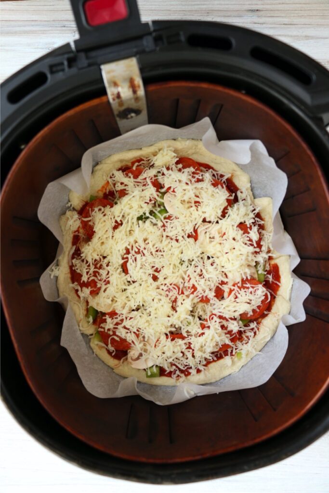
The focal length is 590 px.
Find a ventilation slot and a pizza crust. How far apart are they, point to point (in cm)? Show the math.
Ventilation slot: pixel (282, 65), depth ≈ 37.0 cm
Pizza crust: pixel (267, 216), depth ≈ 43.7 cm
Offset in the image plane ≈ 9.2 cm
Depth offset = 43.7 − 37.0 = 6.7 cm
Distance = √(offset in the image plane² + depth offset²) = √(9.2² + 6.7²) = 11.4 cm
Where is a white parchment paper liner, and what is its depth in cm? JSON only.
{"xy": [281, 244], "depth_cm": 43.3}
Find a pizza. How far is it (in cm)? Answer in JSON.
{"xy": [173, 265], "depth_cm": 42.8}
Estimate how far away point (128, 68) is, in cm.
35.2
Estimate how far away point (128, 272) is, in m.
0.429
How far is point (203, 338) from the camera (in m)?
0.429
